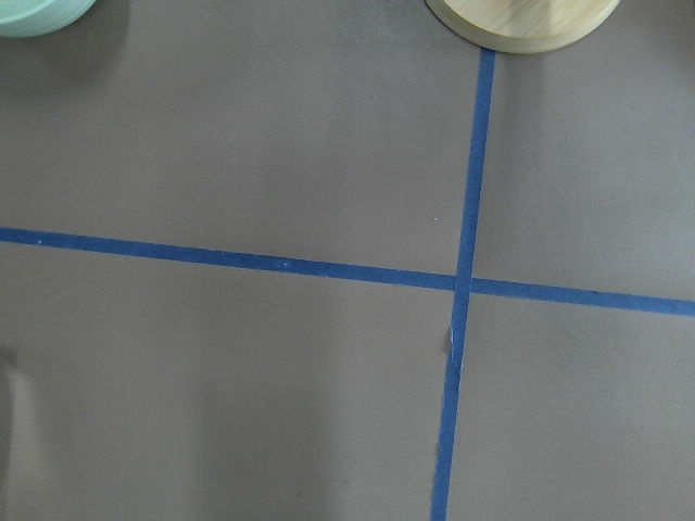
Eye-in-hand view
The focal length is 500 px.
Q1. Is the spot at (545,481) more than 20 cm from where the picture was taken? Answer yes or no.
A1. yes

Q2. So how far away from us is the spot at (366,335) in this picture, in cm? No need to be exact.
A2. about 33 cm

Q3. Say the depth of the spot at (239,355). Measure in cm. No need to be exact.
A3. about 34 cm

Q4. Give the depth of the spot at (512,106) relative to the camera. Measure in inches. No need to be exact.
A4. about 13 in

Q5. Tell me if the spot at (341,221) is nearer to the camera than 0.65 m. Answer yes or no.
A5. yes

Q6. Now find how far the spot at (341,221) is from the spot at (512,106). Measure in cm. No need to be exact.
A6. about 14 cm

